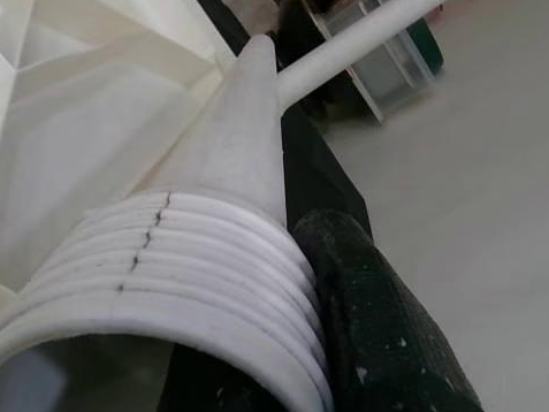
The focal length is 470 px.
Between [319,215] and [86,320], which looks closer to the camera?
[86,320]

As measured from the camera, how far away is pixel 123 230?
0.06 meters

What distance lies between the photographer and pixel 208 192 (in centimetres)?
7.3

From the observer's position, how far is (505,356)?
20.34 inches

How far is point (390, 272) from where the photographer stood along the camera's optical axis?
0.07 meters

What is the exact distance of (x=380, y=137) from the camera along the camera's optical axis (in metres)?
0.94

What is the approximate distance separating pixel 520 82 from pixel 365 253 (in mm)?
919

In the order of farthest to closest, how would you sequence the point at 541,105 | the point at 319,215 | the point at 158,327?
1. the point at 541,105
2. the point at 319,215
3. the point at 158,327

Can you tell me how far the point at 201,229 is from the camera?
0.206ft

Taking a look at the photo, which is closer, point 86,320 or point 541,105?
point 86,320

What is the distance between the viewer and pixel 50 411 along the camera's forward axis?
68 millimetres

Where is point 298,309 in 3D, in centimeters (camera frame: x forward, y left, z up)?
(6.4, -0.3, -1.4)

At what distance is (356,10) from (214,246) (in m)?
0.94

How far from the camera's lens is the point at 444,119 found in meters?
0.87

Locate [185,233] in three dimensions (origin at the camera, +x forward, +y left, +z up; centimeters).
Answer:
(6.2, 1.2, -0.4)

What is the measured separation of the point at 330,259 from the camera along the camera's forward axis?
7.2 cm

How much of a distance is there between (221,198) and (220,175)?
1.4cm

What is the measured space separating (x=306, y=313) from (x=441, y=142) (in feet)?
2.75

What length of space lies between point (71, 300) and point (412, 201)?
0.77 meters

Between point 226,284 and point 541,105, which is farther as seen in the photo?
point 541,105

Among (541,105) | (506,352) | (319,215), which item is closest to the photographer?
(319,215)

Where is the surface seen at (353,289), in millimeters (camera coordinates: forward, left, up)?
(65, -11, -11)

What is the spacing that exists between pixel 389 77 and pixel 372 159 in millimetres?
178
